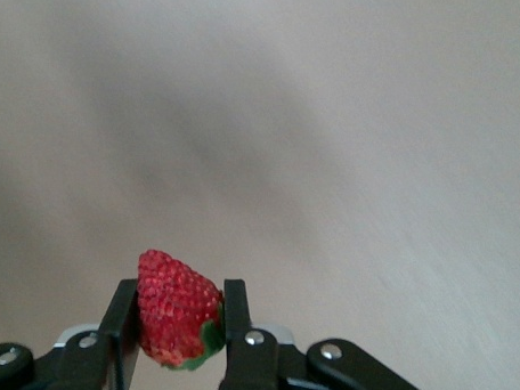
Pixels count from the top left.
the red strawberry width (cm):
2.8
the red strawberry camera range (cm):
13.2
